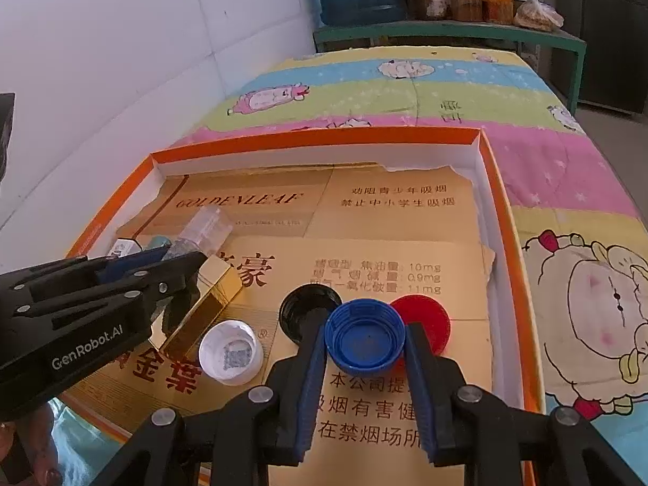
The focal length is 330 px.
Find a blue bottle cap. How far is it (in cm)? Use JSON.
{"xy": [365, 332], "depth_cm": 12.4}
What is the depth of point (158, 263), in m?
0.142
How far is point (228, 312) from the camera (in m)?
0.163
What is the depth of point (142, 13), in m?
0.262
